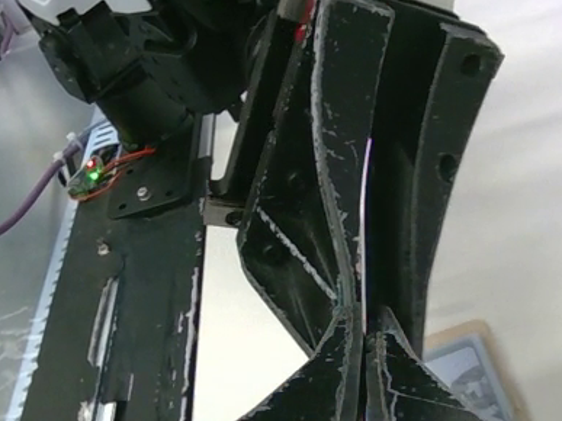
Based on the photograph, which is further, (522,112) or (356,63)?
(522,112)

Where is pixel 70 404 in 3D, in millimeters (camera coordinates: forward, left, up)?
(405, 129, -121)

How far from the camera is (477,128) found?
436 mm

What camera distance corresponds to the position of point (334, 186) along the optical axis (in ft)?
0.587

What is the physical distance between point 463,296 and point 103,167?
1.106 feet

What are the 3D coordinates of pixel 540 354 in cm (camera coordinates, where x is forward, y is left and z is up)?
(30.8, -13.5, -7.5)

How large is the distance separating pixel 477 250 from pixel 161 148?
0.287 m

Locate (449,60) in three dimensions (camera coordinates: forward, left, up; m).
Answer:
(0.188, -0.051, 0.046)

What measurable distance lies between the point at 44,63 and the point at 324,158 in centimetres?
66.1

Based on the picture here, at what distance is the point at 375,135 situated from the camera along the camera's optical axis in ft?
0.648

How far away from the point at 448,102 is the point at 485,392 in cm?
17.3

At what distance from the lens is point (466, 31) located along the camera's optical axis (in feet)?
0.630

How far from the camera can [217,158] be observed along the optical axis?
53.0cm

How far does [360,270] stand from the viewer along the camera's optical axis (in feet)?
0.554

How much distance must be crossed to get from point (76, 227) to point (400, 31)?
39.6cm

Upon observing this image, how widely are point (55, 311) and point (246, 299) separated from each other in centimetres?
14.8

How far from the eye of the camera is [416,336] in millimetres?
180

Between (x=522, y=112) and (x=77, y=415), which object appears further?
(x=522, y=112)

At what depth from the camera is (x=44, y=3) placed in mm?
436

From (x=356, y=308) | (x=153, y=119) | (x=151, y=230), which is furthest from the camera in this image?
(x=153, y=119)

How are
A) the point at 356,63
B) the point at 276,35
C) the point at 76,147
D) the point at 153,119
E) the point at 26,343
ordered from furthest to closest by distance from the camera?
the point at 76,147
the point at 153,119
the point at 26,343
the point at 276,35
the point at 356,63

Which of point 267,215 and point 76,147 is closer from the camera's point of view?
point 267,215

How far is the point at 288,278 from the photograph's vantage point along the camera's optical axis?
0.699 ft
